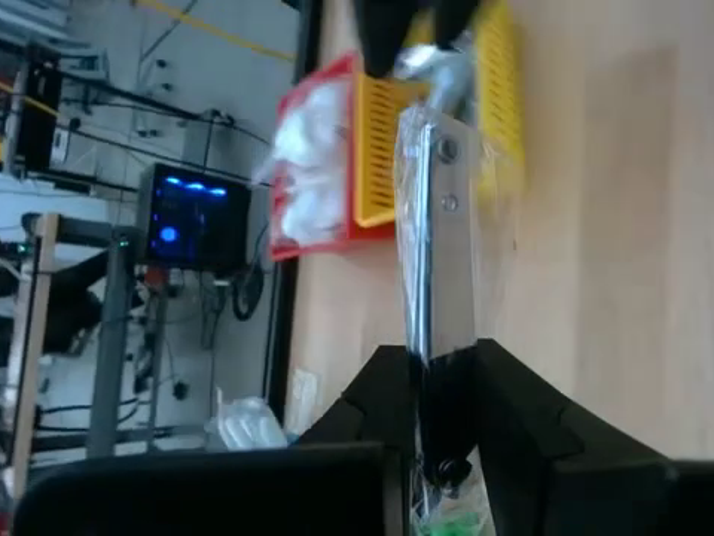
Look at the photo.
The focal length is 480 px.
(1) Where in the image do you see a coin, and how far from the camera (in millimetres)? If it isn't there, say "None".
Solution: None
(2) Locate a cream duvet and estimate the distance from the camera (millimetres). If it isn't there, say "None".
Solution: None
